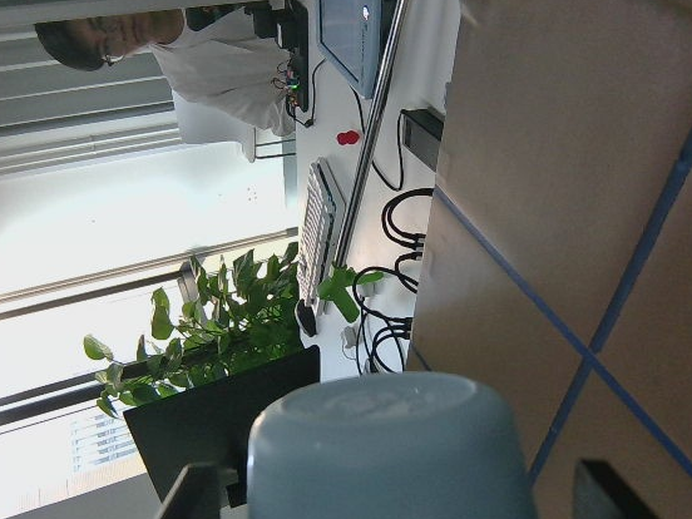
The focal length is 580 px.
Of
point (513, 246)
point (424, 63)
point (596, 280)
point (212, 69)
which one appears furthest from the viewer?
point (212, 69)

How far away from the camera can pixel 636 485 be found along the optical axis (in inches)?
16.48

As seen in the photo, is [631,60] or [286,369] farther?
[286,369]

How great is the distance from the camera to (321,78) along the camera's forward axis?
1.02 m

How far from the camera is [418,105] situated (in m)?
0.73

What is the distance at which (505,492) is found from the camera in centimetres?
13.0

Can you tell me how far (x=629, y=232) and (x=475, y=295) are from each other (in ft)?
0.71

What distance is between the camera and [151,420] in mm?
887

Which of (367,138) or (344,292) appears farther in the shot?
(344,292)

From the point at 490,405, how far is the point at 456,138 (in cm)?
42.4

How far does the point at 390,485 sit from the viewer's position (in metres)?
0.12

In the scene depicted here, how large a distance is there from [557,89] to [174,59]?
1.21 metres

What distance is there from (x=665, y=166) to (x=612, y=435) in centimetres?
21.0

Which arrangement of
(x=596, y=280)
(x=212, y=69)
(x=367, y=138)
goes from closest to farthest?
1. (x=596, y=280)
2. (x=367, y=138)
3. (x=212, y=69)

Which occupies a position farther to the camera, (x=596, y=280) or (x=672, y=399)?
(x=596, y=280)

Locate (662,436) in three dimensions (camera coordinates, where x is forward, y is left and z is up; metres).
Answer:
(0.382, -0.211, -0.118)

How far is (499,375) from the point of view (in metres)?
0.56

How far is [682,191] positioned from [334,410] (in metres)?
0.28

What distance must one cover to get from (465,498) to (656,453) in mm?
334

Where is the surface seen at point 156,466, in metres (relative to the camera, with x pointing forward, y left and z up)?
(0.976, 0.319, -0.349)

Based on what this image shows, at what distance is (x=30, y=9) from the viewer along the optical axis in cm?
33.3

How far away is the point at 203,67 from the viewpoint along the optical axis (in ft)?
4.66

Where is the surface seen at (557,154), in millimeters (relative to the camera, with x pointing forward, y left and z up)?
(413, -151, 75)
